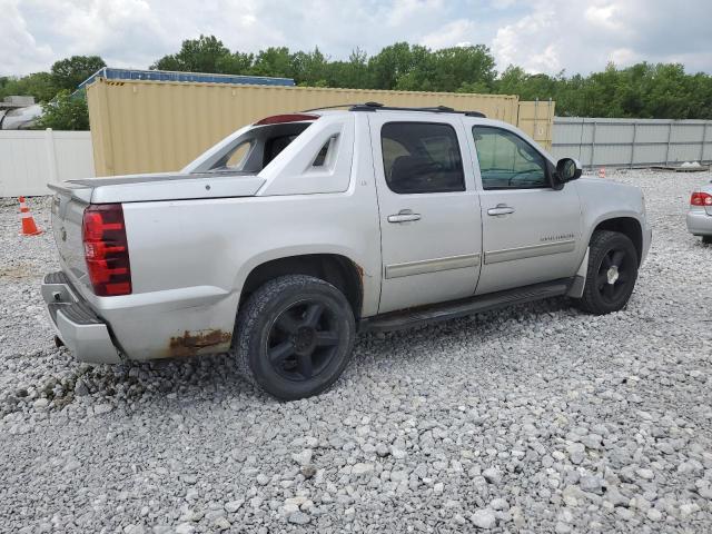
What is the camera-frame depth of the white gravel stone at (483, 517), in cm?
245.5
